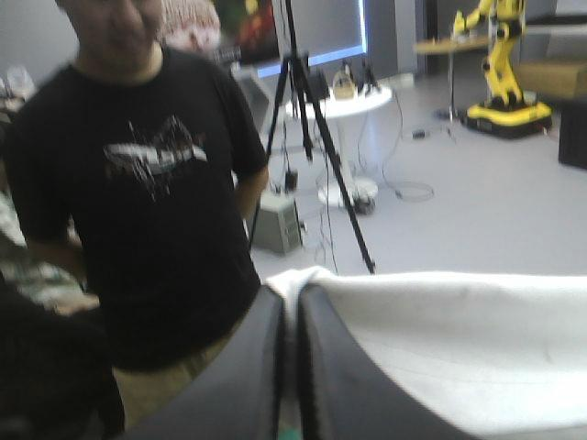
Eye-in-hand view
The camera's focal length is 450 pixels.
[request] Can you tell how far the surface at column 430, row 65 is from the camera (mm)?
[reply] 5139 mm
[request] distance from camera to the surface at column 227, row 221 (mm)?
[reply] 820 mm
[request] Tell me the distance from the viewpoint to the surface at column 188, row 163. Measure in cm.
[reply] 72.9 cm
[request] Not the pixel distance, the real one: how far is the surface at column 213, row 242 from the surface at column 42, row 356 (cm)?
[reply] 94.4 cm
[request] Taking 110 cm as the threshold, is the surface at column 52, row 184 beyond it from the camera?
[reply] No
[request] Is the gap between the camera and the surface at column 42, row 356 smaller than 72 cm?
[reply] No
